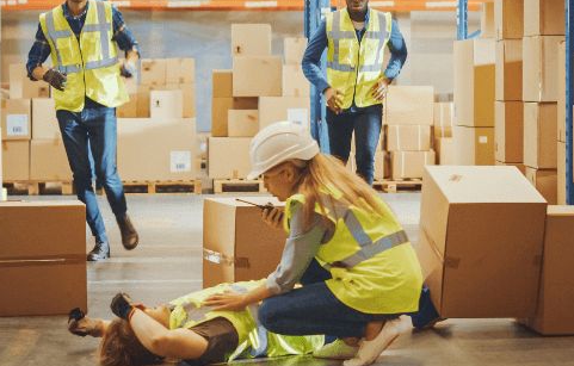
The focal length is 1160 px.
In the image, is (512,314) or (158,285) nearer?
(512,314)

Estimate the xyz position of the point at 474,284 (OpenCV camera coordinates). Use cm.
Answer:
(88, 48, 548)

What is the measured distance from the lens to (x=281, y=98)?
1342 cm

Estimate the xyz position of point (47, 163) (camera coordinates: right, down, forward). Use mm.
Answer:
(-2732, -220, 13363)

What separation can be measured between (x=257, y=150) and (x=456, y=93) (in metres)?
6.49

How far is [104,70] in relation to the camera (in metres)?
7.67

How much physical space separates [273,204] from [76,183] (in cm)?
257

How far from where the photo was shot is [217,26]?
18.2 m

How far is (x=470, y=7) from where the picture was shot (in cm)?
1819

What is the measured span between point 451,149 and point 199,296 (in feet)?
29.5

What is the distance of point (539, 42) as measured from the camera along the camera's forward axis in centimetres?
832

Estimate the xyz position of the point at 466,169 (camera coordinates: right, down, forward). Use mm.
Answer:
(890, -65, 5770)

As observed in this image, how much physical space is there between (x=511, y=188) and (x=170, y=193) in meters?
8.43

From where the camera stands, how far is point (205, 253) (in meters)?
6.37

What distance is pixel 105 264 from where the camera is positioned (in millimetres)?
7811

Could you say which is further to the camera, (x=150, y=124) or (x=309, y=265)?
(x=150, y=124)

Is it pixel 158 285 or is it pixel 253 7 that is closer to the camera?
pixel 158 285

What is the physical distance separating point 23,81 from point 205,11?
3.77 m

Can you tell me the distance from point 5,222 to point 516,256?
8.31 ft

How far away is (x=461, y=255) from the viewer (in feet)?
17.8

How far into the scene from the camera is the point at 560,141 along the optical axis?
7.85m

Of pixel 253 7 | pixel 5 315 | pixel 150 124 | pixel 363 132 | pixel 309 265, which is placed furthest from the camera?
pixel 253 7

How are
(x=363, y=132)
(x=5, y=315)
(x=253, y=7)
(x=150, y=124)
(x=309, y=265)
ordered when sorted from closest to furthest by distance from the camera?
(x=309, y=265), (x=5, y=315), (x=363, y=132), (x=150, y=124), (x=253, y=7)
